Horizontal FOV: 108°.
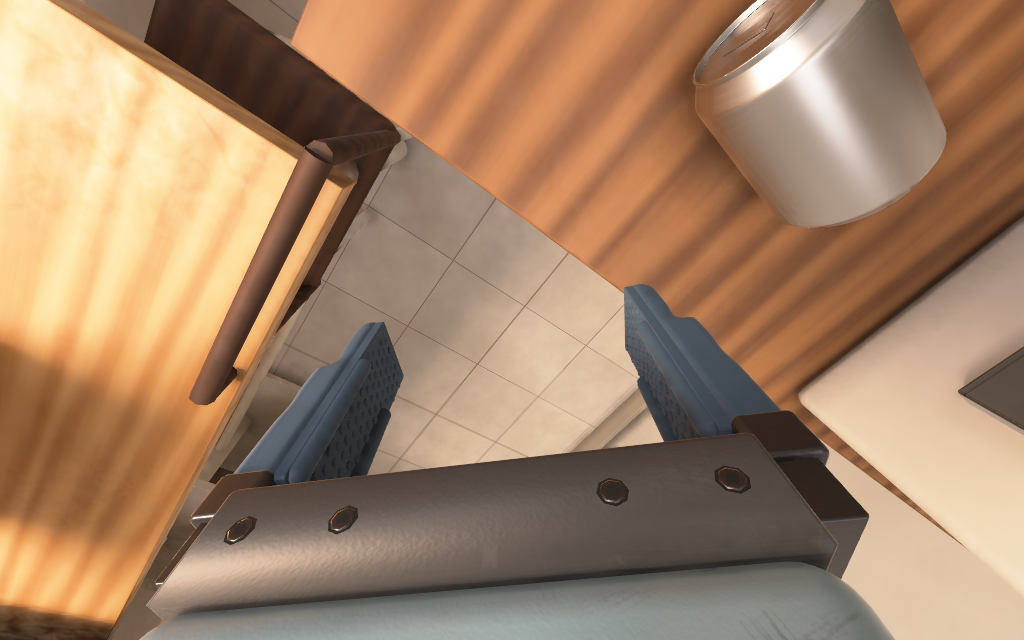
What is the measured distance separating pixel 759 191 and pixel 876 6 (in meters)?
0.099

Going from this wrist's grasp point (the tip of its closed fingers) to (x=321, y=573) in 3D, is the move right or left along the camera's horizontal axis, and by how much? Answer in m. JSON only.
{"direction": "left", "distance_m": 0.025}

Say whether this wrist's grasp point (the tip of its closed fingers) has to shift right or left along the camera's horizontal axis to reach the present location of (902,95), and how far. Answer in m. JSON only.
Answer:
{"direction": "right", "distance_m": 0.200}

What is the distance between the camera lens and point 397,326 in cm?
133.0

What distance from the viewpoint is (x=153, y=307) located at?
0.430 m

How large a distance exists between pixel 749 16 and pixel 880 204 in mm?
137

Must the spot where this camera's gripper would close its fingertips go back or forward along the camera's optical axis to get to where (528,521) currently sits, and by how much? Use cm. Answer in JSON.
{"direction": "back", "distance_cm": 9.8}

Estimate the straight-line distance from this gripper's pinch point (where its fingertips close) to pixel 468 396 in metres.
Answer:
1.400

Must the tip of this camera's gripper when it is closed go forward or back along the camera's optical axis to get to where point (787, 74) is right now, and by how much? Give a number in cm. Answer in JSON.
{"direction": "forward", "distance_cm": 3.0}

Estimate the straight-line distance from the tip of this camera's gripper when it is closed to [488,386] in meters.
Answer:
1.369

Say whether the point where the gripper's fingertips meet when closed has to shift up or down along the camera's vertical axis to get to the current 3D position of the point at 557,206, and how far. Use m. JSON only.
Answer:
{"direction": "up", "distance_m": 0.093}

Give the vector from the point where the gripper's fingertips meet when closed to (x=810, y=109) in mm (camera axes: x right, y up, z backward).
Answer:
(155, 114, -38)

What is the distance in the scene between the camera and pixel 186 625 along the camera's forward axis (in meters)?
0.050

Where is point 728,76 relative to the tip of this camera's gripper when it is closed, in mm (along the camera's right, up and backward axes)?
(118, 136, -47)

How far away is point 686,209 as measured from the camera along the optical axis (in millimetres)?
298

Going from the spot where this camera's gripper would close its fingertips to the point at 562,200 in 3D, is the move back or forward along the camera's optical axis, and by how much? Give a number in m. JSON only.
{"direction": "forward", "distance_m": 0.132}

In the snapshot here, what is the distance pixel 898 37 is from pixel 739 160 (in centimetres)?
8.0

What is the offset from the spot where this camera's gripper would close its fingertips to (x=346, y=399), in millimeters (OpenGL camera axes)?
(-47, -18, 44)

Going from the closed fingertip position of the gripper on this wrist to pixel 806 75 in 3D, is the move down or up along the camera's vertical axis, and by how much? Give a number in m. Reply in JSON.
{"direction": "up", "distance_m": 0.125}

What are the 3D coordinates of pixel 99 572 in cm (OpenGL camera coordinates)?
(-71.0, -43.4, -64.3)
